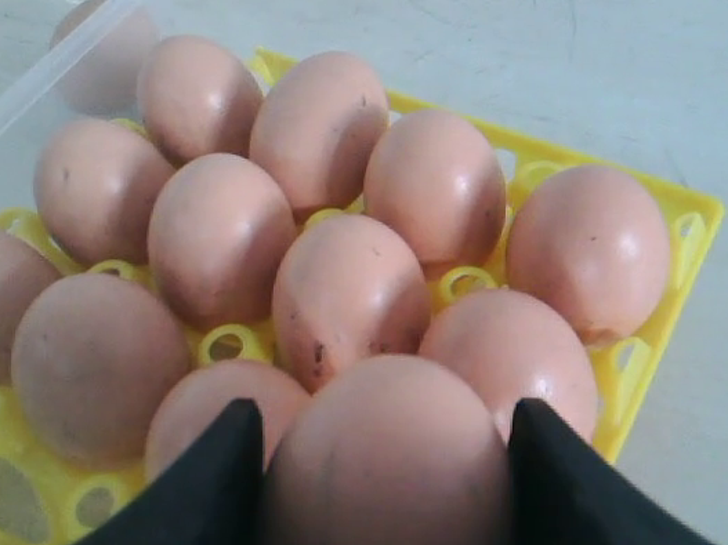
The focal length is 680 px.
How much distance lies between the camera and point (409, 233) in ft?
0.626

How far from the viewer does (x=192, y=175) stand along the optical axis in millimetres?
192

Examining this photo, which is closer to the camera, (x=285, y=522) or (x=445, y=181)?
(x=285, y=522)

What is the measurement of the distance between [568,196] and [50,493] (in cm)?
15.9

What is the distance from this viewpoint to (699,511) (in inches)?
7.39

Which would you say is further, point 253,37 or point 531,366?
point 253,37

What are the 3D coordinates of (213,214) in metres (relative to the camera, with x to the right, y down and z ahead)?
(-0.041, -0.016, 0.186)

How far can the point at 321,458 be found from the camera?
0.096m

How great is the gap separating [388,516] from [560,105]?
0.807 feet

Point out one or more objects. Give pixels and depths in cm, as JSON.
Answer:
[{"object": "held egg", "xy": [387, 502], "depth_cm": 9.1}]

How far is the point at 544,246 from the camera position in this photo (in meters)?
0.173

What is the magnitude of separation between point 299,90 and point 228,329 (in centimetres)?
7.7

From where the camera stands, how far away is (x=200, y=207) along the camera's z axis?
0.611ft

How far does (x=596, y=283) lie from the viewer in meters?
0.167

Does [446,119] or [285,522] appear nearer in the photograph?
[285,522]

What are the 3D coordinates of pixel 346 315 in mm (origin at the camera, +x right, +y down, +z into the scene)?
(-4, 10, 166)

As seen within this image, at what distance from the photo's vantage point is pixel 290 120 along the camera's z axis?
0.209m

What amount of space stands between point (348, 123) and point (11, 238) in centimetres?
10.5
